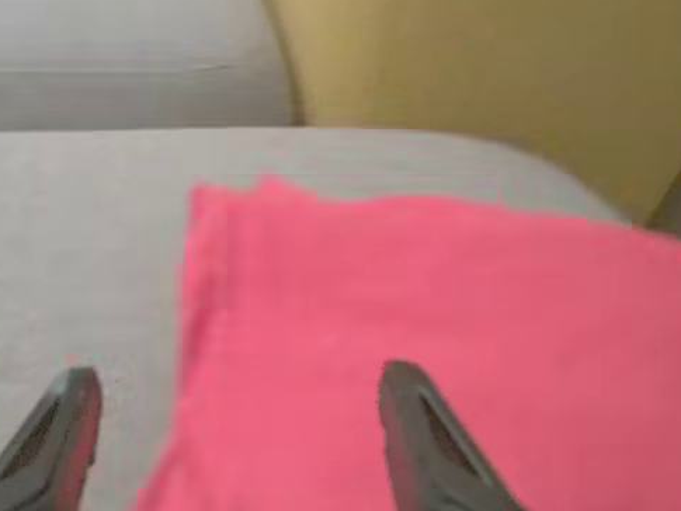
Which is the more faraway one, point (458, 319) or point (458, 48)?
Point (458, 48)
Range to point (65, 120)? Write numbers in words.
Forty-six centimetres
What distance separates point (259, 76) from the camera? Write numbers in words.
Fifty-three centimetres
Looking at this photo, is point (122, 149) farther from the camera than point (240, 124)? Return a boolean.
False
Depth estimate for point (235, 171), please. Write numbers in words.
Thirty-four centimetres
How far are point (235, 171) and point (65, 120) from each other? Write numbers in words.
Eighteen centimetres
